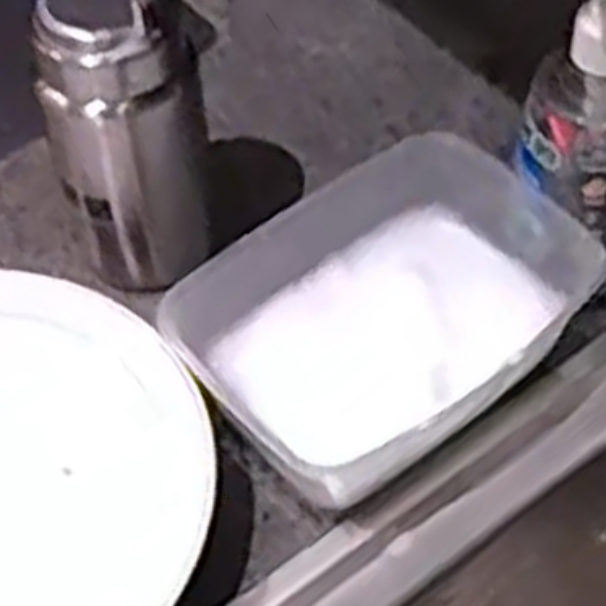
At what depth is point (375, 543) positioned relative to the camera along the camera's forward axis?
0.538 metres

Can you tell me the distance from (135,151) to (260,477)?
15.3cm

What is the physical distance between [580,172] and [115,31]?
0.204 m

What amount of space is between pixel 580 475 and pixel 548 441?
22 mm

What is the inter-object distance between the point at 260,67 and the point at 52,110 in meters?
0.195

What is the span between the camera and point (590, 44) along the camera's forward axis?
1.736 feet

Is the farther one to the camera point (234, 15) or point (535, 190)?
point (234, 15)

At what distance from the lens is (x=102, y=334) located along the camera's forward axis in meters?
0.597

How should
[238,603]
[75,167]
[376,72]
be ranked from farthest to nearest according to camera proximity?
[376,72], [75,167], [238,603]

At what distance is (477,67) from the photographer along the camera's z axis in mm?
736

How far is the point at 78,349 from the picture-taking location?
1.941 feet

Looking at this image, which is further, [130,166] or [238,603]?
[130,166]

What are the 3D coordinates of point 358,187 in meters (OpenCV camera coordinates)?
(0.026, -0.053, 0.590)

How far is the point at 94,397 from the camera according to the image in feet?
1.897

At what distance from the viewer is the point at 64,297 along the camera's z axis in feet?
1.969

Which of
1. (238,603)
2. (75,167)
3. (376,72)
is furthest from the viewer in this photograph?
(376,72)

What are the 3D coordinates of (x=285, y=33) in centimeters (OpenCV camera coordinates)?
(-1.0, -15.6, 75.3)

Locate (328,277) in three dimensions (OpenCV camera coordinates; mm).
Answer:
(12, -11, 589)

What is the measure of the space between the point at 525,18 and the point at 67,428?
0.343 metres

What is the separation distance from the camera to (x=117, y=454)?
1.840 feet

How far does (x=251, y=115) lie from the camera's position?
0.704m

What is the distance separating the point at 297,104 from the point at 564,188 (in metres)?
0.202
